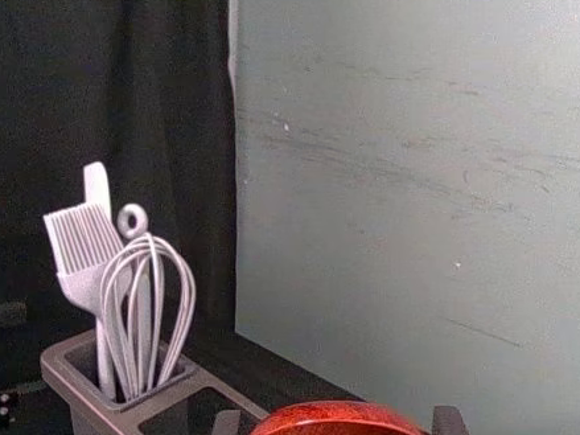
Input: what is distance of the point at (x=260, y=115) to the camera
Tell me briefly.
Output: From the lens, the point at (x=260, y=115) is about 0.891 m away.
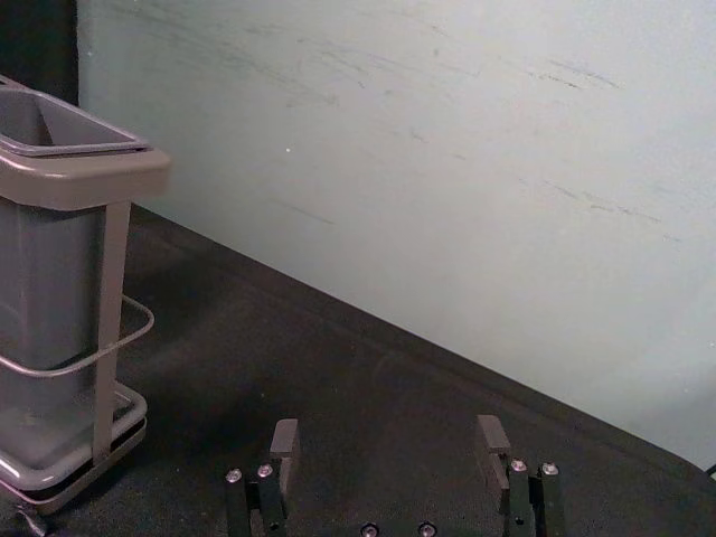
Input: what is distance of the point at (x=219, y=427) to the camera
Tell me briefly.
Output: From the lens, the point at (x=219, y=427) is about 0.273 m away.
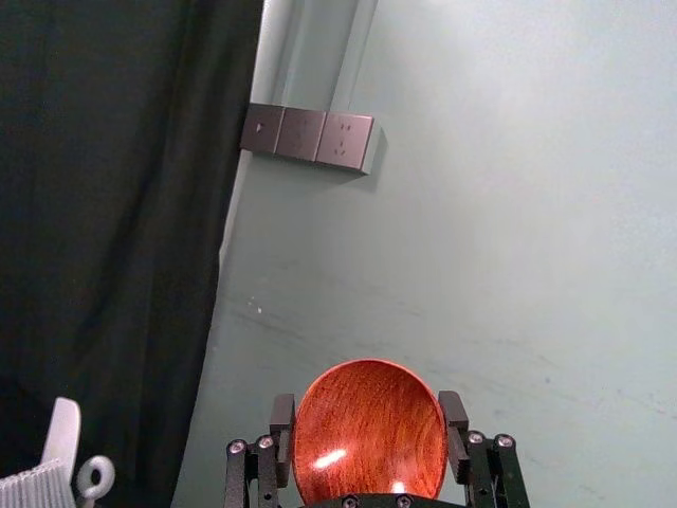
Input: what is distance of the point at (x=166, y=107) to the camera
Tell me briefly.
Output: From the lens, the point at (x=166, y=107) is about 0.721 m away.
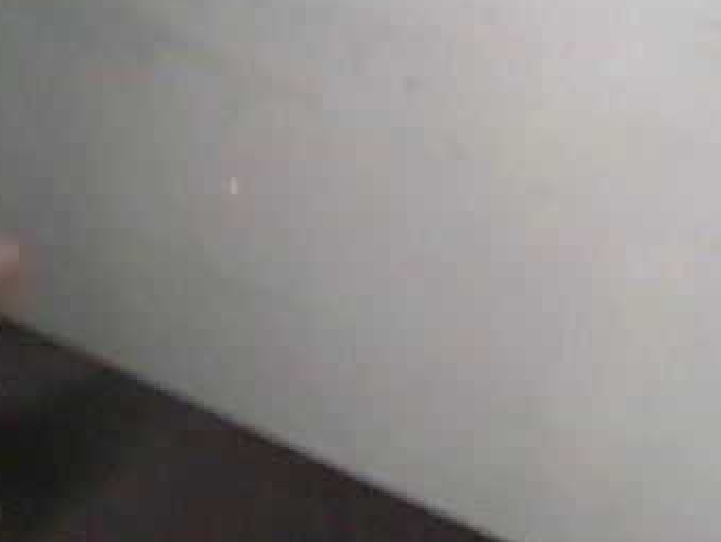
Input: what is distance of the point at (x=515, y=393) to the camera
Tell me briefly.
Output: From the lens, the point at (x=515, y=393) is about 0.729 m away.
